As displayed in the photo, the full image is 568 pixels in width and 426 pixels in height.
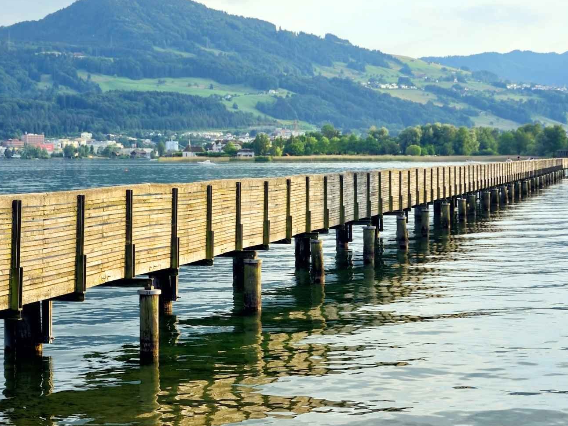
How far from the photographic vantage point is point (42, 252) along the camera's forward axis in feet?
61.0

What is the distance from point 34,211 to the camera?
18.4m

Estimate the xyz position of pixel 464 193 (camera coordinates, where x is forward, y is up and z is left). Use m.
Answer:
(64.03, 1.18, -11.08)

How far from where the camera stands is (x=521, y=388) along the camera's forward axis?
18416mm

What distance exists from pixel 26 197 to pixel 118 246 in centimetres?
337

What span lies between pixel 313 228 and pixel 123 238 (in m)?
13.1

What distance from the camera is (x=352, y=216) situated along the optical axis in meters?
38.6

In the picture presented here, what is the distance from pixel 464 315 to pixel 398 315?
166cm

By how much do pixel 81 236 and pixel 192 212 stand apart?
16.1 feet

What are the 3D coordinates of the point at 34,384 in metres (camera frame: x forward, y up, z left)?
(19.30, -3.15, 4.57)

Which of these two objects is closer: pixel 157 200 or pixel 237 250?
pixel 157 200

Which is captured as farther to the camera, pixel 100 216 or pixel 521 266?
pixel 521 266

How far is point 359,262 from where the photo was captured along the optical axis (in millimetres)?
39432

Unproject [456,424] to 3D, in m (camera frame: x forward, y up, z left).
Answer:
(16.28, -3.30, -2.70)

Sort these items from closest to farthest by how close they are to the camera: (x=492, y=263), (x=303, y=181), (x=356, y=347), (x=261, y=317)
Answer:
(x=356, y=347)
(x=261, y=317)
(x=303, y=181)
(x=492, y=263)

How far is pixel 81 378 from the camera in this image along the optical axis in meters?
19.7

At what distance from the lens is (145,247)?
22.1 m

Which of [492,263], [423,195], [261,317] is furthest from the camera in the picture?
[423,195]

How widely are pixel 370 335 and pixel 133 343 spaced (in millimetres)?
5317

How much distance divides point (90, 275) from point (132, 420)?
162 inches

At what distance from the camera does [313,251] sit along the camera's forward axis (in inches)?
1276

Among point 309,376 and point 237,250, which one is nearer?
point 309,376

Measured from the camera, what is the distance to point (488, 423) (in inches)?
641
